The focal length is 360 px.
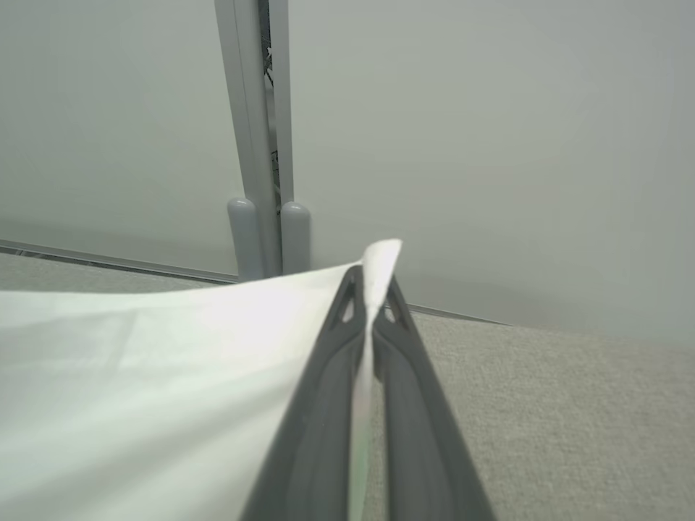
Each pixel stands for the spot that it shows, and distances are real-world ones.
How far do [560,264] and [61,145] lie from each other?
65.7 cm

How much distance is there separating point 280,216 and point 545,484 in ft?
1.352

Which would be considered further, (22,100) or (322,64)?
(22,100)

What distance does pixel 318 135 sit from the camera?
0.402 meters

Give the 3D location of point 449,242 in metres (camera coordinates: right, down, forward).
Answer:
(0.138, -0.026, 0.474)

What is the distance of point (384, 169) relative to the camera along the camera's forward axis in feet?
1.373

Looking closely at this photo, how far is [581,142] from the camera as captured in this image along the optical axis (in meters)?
0.358

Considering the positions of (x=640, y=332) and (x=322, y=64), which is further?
(x=640, y=332)

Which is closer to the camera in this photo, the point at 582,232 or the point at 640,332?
the point at 582,232

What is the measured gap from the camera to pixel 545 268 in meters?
0.476

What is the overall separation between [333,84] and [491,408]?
32.9 cm

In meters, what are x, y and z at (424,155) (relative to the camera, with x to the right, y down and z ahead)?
(0.088, -0.121, 0.398)

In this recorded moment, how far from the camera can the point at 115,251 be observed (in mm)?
551

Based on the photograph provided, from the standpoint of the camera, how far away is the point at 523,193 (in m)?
0.409

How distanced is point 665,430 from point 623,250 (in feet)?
1.082

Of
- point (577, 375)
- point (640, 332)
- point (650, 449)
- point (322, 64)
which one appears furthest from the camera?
point (640, 332)

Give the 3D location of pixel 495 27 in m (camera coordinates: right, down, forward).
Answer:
(0.134, -0.212, 0.306)

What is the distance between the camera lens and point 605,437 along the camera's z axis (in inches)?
7.00

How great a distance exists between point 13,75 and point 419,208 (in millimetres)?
476

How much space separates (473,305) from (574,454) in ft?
1.268

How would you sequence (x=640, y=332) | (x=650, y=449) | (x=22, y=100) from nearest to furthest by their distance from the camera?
(x=650, y=449) < (x=22, y=100) < (x=640, y=332)

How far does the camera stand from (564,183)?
392 millimetres

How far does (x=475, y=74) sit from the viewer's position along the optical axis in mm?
334
